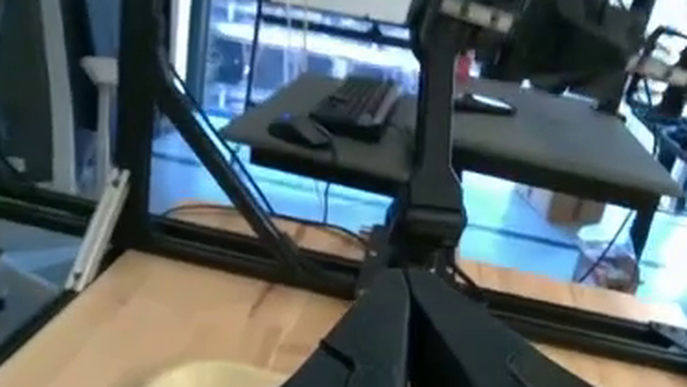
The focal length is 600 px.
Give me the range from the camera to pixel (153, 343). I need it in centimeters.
I'd say 61.3 centimeters.
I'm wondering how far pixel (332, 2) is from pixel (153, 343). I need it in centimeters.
Estimated: 275.8 centimeters.
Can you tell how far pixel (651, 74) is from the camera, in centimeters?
38.7 centimeters or so.
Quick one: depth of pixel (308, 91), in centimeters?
131.7 centimeters from the camera.
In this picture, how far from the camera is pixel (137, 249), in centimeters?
Pixel (137, 249) sits about 76.9 centimeters away.
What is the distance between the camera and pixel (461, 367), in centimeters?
Roughly 6.9 centimeters from the viewpoint.
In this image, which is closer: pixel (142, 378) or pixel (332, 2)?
Pretty sure it's pixel (142, 378).
